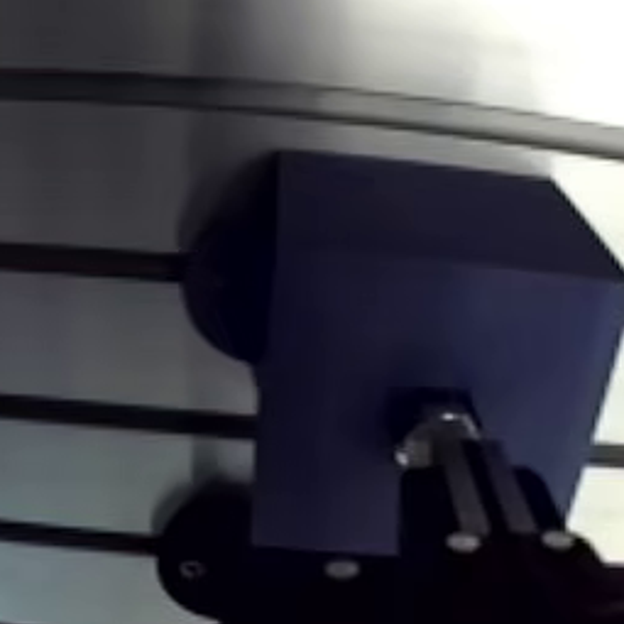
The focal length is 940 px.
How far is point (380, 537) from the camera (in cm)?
21.4
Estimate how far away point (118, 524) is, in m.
0.303
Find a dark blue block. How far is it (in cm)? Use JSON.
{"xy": [451, 285], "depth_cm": 18.4}
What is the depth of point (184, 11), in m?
0.221
